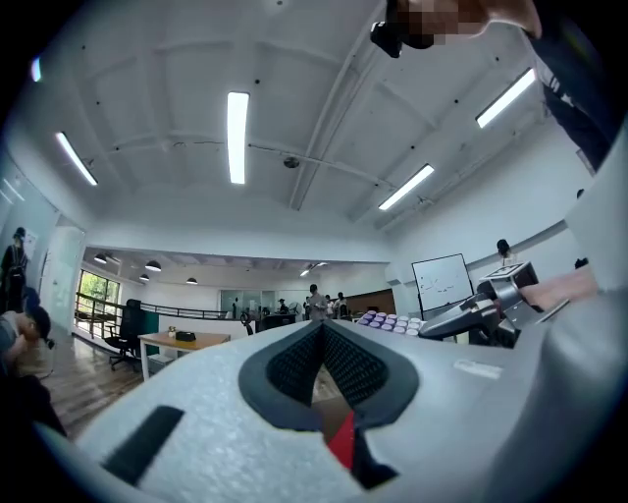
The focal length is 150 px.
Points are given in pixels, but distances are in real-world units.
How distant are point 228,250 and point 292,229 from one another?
1.407 metres

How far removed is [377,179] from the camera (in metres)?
2.253

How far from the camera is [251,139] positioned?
193.3cm

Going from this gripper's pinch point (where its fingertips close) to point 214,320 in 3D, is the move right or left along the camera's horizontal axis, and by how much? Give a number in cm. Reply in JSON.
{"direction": "left", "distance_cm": 169.4}

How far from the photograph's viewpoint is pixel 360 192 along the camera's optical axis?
3.126m

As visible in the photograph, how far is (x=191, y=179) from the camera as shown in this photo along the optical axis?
2461 mm

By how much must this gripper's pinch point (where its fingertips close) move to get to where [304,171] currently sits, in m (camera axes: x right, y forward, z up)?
(-0.238, 2.444, 1.522)

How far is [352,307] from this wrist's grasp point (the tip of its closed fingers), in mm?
6143

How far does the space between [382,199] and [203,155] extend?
12.636 feet

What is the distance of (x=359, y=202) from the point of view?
11.424 feet

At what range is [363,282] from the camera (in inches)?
228.31

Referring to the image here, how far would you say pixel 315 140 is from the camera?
208.6 centimetres

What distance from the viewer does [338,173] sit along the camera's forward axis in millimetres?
2650

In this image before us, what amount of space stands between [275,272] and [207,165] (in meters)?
4.255

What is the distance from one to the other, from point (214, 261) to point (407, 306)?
256.44 inches

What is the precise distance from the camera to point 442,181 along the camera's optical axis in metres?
2.605

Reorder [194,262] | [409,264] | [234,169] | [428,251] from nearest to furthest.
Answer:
[234,169] < [428,251] < [409,264] < [194,262]

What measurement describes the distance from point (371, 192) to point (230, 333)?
154.70 inches

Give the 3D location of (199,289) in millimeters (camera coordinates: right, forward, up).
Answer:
(-4941, 5143, -1658)

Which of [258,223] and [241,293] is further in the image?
[241,293]

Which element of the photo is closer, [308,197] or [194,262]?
[308,197]

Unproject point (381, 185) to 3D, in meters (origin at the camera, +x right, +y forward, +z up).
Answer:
(1.357, 2.829, 1.373)

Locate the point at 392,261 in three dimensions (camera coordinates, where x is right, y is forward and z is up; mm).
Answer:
(2165, 3925, -337)

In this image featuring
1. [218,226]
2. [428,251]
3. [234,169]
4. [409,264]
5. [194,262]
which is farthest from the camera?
[194,262]

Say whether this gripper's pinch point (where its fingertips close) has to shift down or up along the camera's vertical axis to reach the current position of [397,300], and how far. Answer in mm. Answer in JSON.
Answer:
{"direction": "down", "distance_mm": 1369}

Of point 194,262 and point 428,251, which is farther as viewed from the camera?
point 194,262

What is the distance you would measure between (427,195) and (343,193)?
2169 mm
